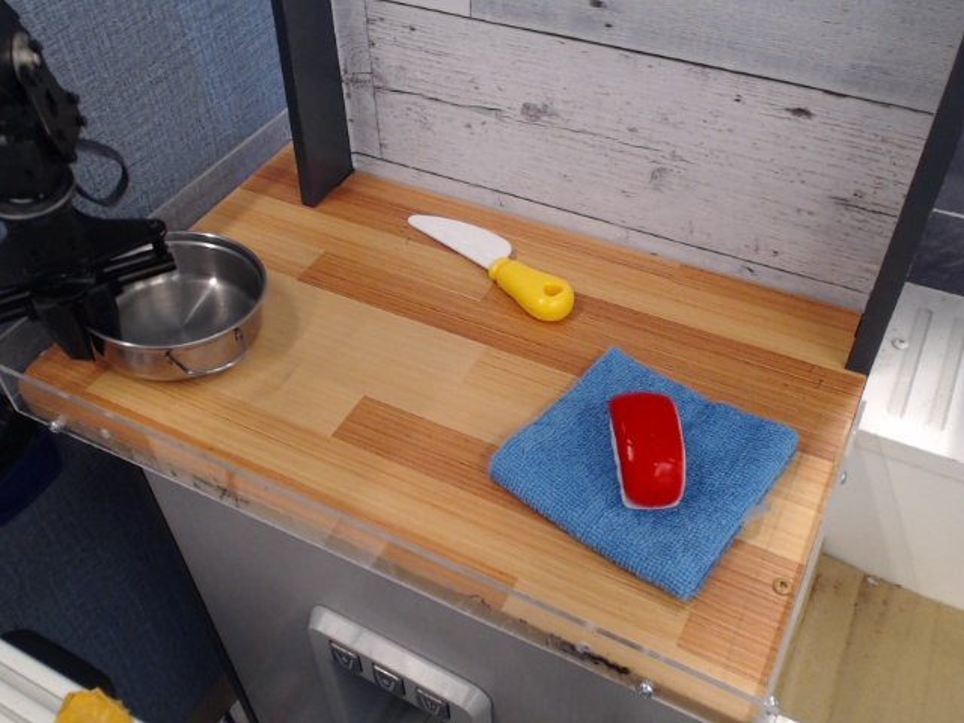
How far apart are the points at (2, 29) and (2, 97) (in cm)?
2.4
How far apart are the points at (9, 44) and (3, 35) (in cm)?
0.5
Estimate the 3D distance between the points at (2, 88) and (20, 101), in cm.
1.8
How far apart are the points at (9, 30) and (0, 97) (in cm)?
2.5
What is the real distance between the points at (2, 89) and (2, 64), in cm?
0.9
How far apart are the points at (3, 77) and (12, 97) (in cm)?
1.2
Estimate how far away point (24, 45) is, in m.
0.35
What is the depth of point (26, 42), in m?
0.36
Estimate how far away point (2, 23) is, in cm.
33.4
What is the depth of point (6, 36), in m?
0.34
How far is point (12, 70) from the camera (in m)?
0.34
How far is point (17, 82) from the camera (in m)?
0.35
